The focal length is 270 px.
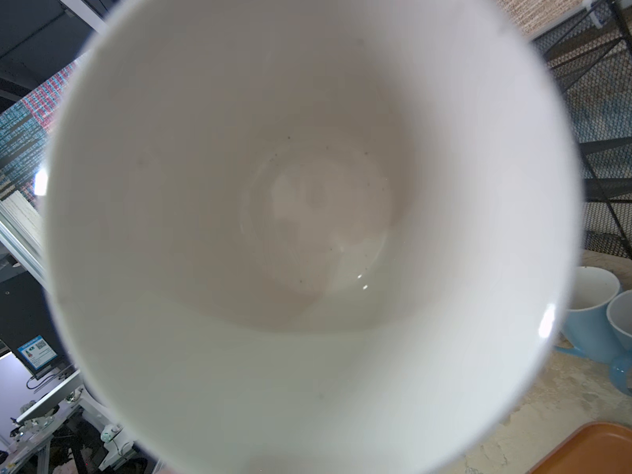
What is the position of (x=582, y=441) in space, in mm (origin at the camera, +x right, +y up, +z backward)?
(318, -228, -313)

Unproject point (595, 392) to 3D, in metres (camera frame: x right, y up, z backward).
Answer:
(0.365, -0.190, -0.343)

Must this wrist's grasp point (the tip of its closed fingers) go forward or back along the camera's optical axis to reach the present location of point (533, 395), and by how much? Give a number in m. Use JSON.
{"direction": "forward", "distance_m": 0.289}

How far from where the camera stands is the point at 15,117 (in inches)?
23.56

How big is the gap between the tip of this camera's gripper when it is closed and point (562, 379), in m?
0.47

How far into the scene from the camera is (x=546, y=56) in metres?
0.41

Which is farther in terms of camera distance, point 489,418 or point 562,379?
point 562,379

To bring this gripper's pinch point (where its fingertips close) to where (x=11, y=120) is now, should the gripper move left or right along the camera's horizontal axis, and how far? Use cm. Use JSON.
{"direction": "left", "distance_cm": 67.2}

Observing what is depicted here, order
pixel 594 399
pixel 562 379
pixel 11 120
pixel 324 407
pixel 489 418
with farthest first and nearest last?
1. pixel 11 120
2. pixel 562 379
3. pixel 594 399
4. pixel 324 407
5. pixel 489 418

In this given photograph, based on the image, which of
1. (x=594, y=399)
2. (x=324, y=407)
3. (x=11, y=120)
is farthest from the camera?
(x=11, y=120)

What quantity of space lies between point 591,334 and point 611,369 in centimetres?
6.8

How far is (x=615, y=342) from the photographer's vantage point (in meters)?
0.33

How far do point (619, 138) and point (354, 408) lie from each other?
2.018 ft

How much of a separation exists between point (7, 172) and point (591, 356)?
1149 mm

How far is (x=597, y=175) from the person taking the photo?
47.4 centimetres

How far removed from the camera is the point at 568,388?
0.36 metres

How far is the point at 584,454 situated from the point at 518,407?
81 millimetres

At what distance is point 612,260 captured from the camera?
469 millimetres

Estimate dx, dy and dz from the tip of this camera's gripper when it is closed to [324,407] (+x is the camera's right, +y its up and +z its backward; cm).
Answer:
(0.1, 0.7, 2.4)

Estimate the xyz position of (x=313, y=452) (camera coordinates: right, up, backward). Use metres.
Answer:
(-0.001, -0.045, -0.061)

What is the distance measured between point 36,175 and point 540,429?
1050 mm

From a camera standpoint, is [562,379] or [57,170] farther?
[562,379]

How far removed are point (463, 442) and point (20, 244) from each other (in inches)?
35.85

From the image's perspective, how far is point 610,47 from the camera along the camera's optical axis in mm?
319

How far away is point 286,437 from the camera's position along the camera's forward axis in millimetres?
63

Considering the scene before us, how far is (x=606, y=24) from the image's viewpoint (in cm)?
32.7
